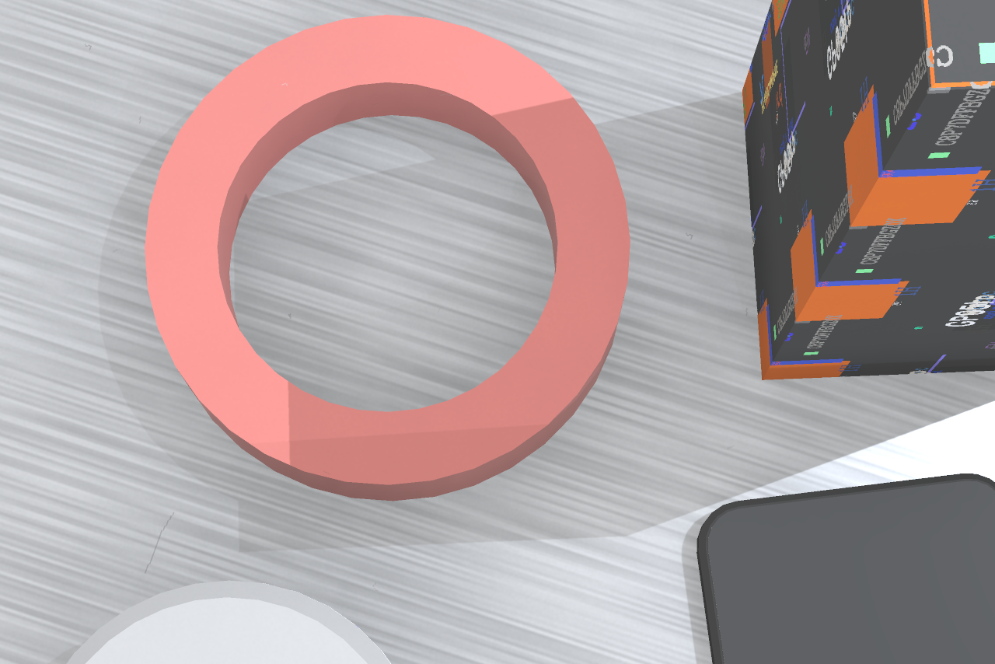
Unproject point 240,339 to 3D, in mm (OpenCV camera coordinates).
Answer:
(-57, 2, 509)

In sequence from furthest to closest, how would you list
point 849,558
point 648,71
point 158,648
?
point 648,71
point 849,558
point 158,648

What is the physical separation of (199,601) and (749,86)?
17.2 centimetres

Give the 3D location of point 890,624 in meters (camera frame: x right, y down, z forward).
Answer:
(0.087, 0.065, 0.511)

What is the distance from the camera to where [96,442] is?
52.8 cm

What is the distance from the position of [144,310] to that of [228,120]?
0.050 m

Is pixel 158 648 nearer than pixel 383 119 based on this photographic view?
Yes

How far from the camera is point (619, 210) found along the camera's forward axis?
515mm

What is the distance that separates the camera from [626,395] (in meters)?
0.530

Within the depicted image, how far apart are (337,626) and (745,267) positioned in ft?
0.429

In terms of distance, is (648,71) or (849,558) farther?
(648,71)

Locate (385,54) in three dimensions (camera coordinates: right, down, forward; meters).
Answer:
(-0.026, -0.063, 0.523)

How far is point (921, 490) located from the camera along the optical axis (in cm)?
51.7

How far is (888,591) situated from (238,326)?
160 mm

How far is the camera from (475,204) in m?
0.540

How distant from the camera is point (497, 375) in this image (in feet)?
1.663

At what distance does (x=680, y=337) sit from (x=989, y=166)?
17.4 cm

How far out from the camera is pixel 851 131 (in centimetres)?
39.4

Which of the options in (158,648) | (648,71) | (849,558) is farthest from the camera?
(648,71)

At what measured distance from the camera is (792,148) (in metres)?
0.466

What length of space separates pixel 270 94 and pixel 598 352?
0.095 metres

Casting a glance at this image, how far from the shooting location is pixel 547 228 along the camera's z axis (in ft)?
1.769
